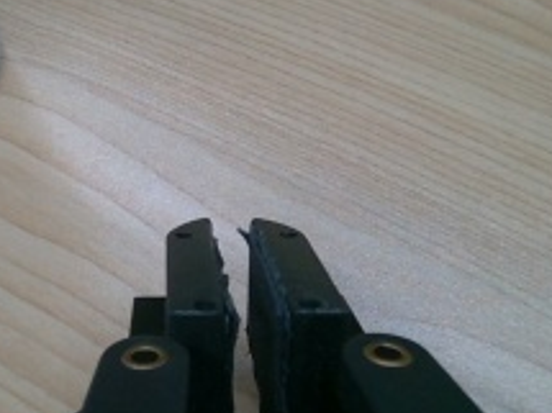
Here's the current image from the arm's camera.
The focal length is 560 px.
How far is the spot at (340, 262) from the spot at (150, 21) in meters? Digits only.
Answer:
0.093
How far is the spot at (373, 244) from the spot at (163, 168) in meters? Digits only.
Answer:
0.054
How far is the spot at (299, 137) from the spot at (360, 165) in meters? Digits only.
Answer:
0.017
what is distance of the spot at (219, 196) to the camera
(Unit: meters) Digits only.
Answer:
0.136
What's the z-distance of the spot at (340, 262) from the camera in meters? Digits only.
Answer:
0.129
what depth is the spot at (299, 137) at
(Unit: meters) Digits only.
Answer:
0.146
